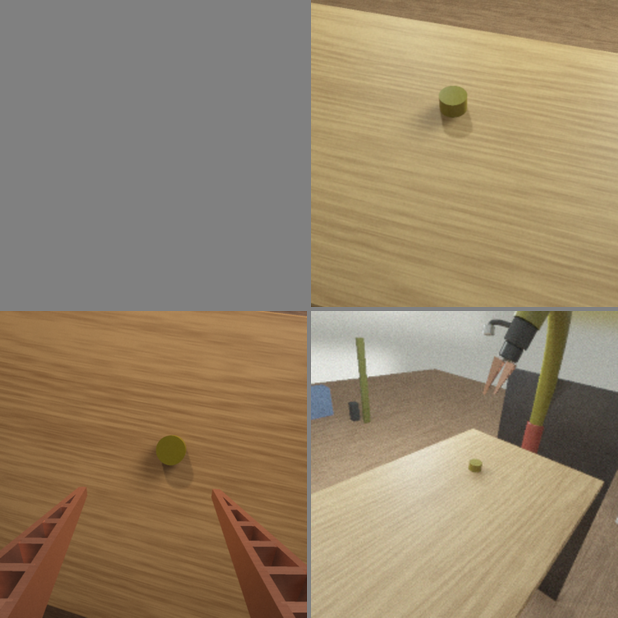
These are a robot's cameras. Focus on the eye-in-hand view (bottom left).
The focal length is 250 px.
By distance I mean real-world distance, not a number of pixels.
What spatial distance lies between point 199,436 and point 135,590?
28.3cm

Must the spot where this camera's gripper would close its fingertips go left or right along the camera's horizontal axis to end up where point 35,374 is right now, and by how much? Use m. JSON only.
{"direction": "left", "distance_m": 0.190}

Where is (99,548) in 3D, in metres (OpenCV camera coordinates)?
(-0.094, 0.144, 0.430)

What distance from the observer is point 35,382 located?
16.05 inches

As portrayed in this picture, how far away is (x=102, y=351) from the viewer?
1.250 feet

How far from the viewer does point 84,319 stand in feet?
1.243

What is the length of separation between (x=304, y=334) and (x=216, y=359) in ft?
0.381

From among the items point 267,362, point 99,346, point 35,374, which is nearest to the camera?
point 267,362

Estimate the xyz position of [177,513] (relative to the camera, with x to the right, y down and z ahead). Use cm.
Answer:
(3.9, 7.9, 39.6)

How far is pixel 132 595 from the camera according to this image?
43.1 cm

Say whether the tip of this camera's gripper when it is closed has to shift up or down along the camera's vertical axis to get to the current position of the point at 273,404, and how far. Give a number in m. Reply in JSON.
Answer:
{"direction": "up", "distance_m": 0.101}

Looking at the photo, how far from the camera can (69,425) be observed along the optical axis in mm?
407

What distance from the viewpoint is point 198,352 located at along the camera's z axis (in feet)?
1.171

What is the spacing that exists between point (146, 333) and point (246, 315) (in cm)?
14.1

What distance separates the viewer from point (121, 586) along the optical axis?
43.2 cm

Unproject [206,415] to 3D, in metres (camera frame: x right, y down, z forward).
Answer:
(0.078, -0.073, 0.367)

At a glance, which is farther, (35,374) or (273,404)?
(35,374)

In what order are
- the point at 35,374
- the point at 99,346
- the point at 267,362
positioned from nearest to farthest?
the point at 267,362
the point at 99,346
the point at 35,374

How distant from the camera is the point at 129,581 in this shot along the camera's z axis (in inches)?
16.87

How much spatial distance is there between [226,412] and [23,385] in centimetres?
33.1

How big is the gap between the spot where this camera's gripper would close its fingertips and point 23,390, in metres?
0.368

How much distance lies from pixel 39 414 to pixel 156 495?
23.7 cm

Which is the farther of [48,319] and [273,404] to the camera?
[48,319]

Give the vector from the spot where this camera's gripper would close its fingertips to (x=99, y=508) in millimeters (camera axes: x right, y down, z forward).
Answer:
(-90, 57, 272)

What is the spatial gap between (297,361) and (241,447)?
0.444 feet

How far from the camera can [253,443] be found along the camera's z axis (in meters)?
0.361
